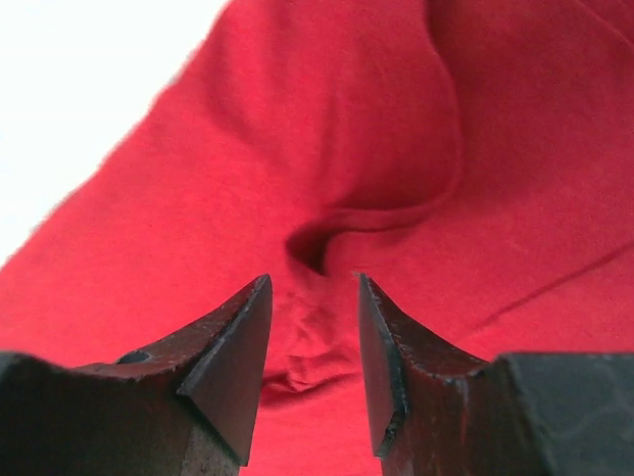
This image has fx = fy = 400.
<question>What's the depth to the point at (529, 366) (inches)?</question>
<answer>Close to 1.3 inches.</answer>
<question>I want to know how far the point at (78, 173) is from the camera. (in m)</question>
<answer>0.211 meters or so.</answer>
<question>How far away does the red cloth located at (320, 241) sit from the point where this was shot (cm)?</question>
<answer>Somewhere near 19.5 centimeters.</answer>
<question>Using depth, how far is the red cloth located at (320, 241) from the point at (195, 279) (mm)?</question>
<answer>I get 76 millimeters.</answer>
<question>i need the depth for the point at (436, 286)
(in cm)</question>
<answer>It's 19.1 centimeters away.</answer>
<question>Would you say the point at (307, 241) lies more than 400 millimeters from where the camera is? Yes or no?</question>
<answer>No</answer>
